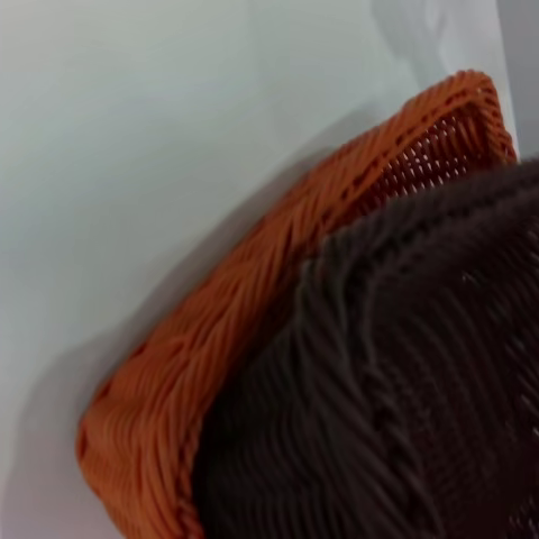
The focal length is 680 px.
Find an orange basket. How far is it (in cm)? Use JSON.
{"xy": [218, 349], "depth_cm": 21.6}
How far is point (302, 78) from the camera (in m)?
0.385
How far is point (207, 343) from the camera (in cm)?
21.7
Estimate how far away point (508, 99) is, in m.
0.618
